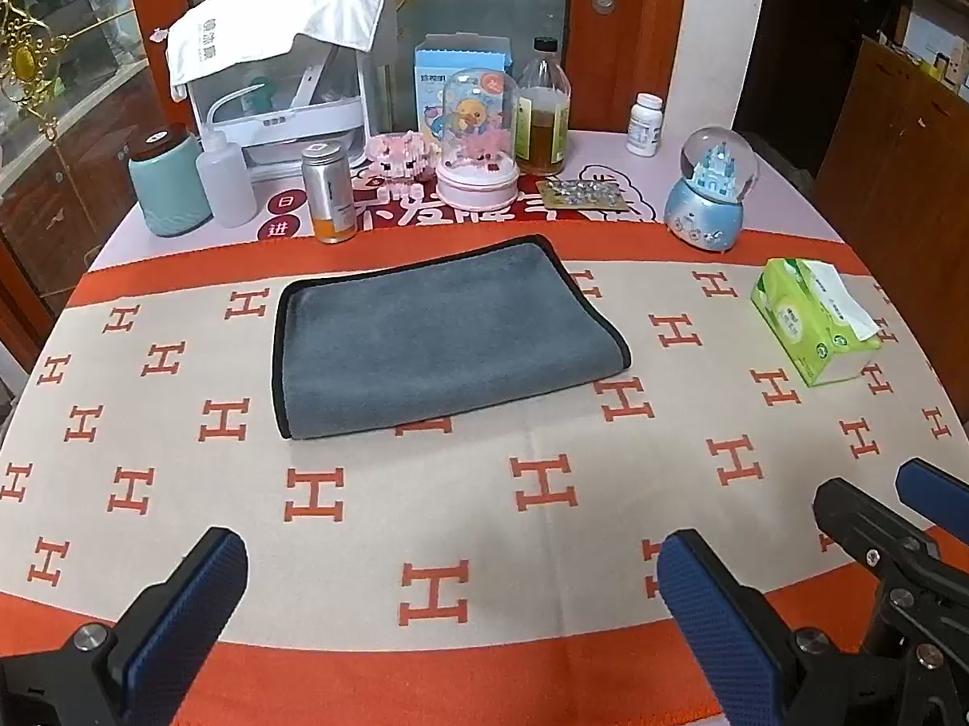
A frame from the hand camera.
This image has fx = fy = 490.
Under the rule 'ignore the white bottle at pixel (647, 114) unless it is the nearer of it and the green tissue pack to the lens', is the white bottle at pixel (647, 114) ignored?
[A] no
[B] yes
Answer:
B
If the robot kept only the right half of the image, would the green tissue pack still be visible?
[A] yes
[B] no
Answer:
A
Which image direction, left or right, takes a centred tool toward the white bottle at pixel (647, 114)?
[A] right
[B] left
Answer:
A
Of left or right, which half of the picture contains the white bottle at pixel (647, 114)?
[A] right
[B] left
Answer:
A
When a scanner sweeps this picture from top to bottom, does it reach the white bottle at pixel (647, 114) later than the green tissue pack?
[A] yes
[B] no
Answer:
B
